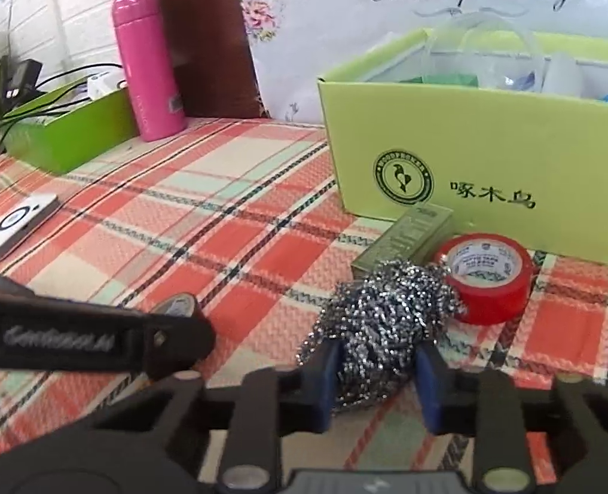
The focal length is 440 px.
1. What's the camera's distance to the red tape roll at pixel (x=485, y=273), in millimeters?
186 mm
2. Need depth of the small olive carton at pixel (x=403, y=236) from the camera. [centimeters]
21.4 cm
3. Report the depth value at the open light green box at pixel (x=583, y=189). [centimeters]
17.8 cm
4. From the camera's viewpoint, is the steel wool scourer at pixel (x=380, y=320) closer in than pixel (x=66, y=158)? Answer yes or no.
yes
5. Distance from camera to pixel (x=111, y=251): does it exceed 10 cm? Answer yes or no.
yes
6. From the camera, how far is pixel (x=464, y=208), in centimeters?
22.6 cm
